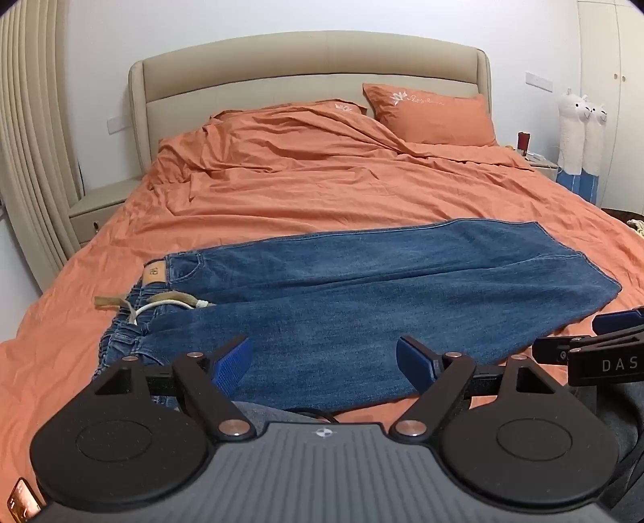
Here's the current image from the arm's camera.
Query: Check: the spot at column 376, row 39 nearer than 50 cm to camera?
Result: no
Query: Out of the spot at column 304, row 68 and the spot at column 197, row 372, which one is the farther away? Reply in plain English.
Result: The spot at column 304, row 68 is further.
Query: Depth to the spot at column 532, row 63, please. Reply in plain English.
Result: Estimated at 135.0 cm.
Query: Determine whether the spot at column 314, row 93 is located at a distance greater than 99 cm from the camera.
Result: yes
Query: Where along the depth axis is the spot at column 396, row 138, counting from the camera? Reply in plain English.
Result: About 107.6 cm from the camera.
Query: From this vantage point, how far off is the spot at column 371, row 20? Reply in plain English.
Result: The spot at column 371, row 20 sits about 115.5 cm away.
Query: How far is the spot at column 197, row 372 away from the spot at column 304, row 68? Reply in plain English.
Result: I get 149.1 cm.
